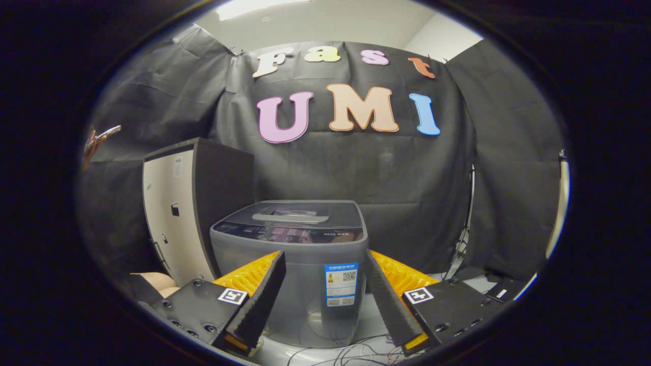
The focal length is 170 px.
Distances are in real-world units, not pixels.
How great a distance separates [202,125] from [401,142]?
100.1cm

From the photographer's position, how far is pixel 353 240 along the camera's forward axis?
11.53 inches

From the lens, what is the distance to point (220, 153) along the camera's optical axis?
37.1cm

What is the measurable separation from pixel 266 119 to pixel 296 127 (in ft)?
0.579

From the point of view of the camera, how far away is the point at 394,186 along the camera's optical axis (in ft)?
2.348

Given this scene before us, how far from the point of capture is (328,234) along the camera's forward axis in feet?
1.051

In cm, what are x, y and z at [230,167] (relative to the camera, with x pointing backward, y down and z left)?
(-42.5, -7.5, 29.2)

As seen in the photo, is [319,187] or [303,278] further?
[319,187]

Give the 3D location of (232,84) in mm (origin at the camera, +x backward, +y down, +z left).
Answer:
(-670, -730, 584)

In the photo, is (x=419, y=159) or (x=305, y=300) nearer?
(x=305, y=300)

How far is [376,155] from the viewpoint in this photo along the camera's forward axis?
704 millimetres

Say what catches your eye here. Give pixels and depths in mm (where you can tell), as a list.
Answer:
- light stand [465, 229]: 801 mm
- small grey top-loading washing machine [290, 264]: 272 mm
- pale door [190, 203]: 280 mm
- dark box [501, 290]

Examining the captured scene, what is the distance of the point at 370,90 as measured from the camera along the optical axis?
66.2 centimetres

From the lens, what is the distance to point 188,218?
283mm

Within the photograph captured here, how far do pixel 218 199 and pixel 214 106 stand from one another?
69.6 centimetres

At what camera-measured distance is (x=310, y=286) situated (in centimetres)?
27.7

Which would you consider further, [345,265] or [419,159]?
[419,159]

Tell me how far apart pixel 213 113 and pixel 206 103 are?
0.086 m
